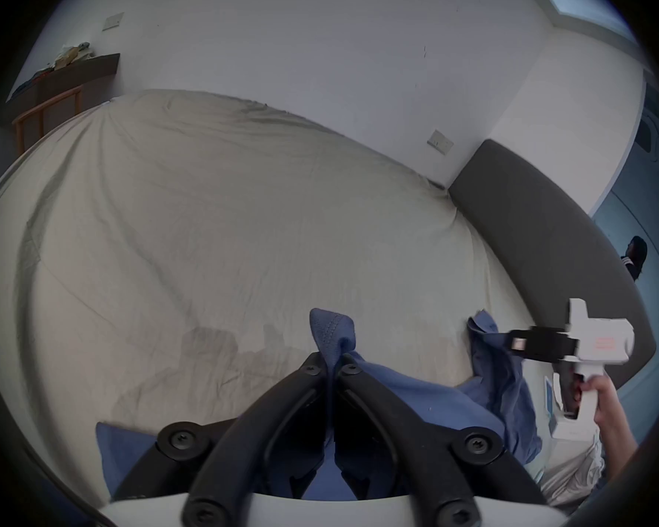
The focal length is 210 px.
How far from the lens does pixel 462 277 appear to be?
48.0 centimetres

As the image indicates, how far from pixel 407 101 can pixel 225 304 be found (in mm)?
1222

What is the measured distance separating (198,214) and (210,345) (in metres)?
0.18

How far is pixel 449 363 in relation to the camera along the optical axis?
0.27 m

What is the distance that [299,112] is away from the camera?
34.47 inches

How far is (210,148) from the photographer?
37.9 centimetres

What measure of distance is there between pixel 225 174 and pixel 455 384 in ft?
1.71

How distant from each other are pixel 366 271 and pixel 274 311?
165 mm

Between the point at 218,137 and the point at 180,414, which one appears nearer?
the point at 180,414

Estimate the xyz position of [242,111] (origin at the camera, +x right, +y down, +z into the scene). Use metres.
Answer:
(-0.342, -0.593, 0.639)

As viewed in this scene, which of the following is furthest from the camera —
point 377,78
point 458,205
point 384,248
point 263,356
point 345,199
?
point 458,205

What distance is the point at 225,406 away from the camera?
0.452 feet

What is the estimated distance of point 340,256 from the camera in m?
0.33

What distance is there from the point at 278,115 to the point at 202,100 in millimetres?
352

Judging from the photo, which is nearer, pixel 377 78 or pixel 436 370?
pixel 436 370

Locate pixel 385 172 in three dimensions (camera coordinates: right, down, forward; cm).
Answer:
(23.2, -37.5, 79.8)

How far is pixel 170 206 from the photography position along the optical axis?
0.782 ft

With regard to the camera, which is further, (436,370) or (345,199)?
(345,199)

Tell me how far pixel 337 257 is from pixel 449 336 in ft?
0.78

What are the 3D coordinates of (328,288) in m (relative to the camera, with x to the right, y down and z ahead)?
(-0.001, 0.033, 0.274)

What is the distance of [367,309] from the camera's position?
0.28m

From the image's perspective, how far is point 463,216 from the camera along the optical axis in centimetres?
99.7

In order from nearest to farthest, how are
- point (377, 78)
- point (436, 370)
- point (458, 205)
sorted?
1. point (436, 370)
2. point (377, 78)
3. point (458, 205)
